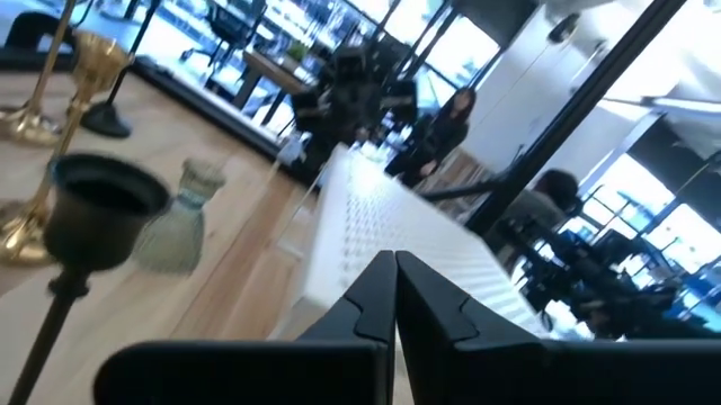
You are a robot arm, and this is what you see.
Prompt: How far ahead of the fingertips is the black stemmed holder near column 114, row 197, measured along the gripper's pointing direction?
Response: 1.3 centimetres.

Prompt: pointing line of jaws within 4 centimetres of the black stemmed holder near column 114, row 197
(a) Yes
(b) No
Response: b

